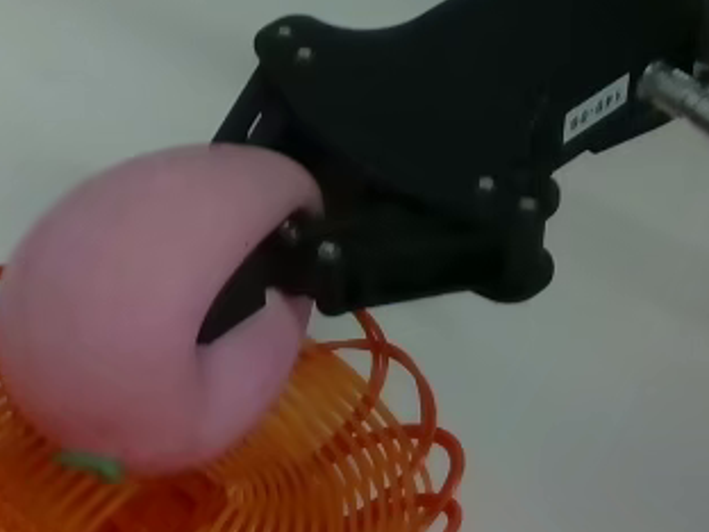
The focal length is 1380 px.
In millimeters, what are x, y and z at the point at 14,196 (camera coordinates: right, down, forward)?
(-105, -21, 421)

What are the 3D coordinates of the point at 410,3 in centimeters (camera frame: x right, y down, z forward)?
(2.8, -12.9, 68.2)

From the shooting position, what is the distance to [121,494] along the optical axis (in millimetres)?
317

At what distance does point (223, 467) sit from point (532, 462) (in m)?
0.104

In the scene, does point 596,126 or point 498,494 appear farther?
point 498,494

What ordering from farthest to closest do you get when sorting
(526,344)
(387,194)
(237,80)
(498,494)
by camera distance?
1. (237,80)
2. (526,344)
3. (498,494)
4. (387,194)

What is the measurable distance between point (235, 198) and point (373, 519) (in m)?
0.094

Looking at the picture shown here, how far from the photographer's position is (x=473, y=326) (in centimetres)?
44.9

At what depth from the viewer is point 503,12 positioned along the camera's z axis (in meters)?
0.295

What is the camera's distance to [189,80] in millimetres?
529

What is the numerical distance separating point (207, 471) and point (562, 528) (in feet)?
0.337

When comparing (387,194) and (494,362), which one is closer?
(387,194)

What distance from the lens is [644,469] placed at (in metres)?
0.415

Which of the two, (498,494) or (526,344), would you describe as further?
(526,344)

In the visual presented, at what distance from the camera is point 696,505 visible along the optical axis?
0.408 meters

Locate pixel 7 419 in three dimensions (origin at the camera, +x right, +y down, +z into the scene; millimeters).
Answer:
(-78, 35, 309)

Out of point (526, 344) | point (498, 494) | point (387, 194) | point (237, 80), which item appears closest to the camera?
point (387, 194)

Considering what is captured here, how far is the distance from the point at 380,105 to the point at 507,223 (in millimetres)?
34

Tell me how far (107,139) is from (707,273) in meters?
0.228

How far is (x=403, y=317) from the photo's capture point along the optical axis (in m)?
0.439

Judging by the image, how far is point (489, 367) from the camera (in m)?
0.432

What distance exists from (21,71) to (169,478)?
0.218m

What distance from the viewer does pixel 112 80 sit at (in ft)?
1.666
